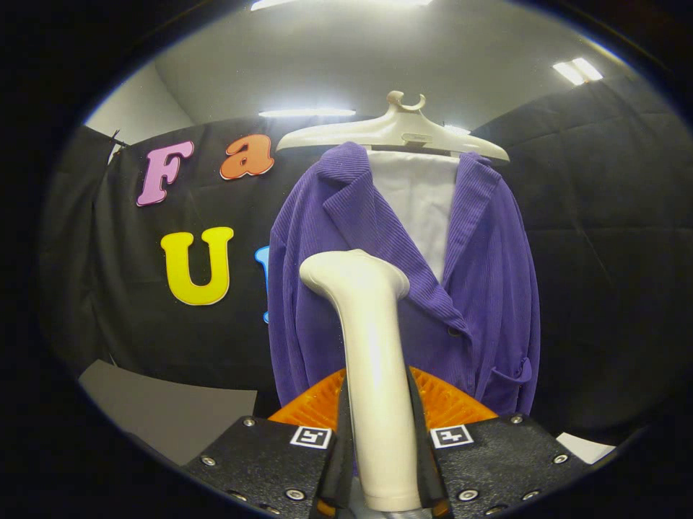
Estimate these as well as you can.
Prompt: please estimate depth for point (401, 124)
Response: 29.8 cm.

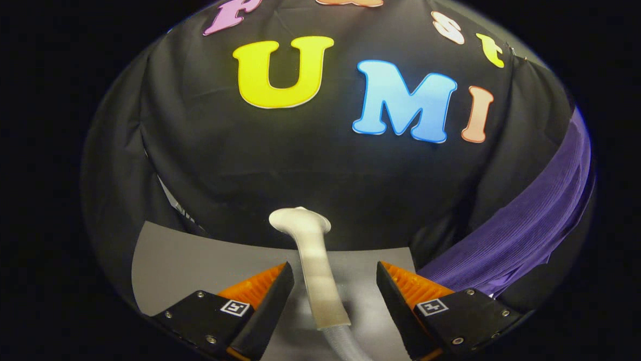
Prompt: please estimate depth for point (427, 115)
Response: 50.0 cm.

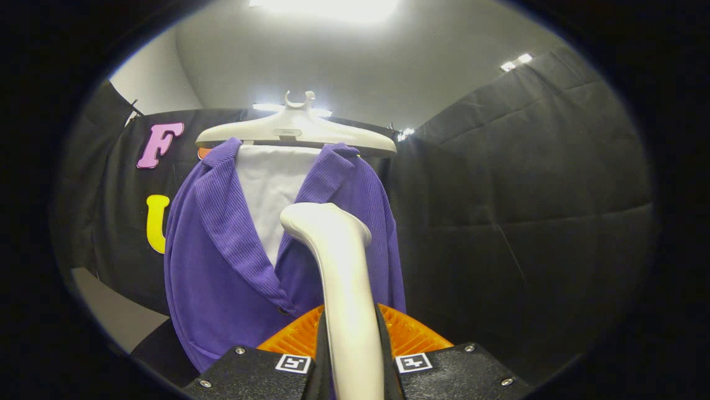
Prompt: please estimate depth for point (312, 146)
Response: 32.9 cm.

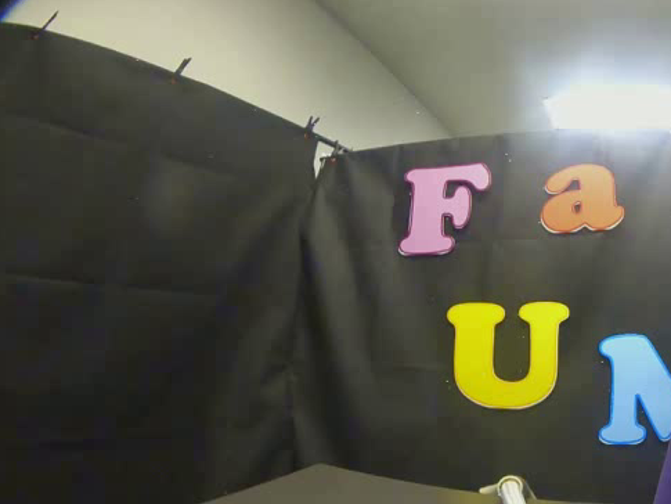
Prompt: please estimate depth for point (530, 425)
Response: 93.0 cm.

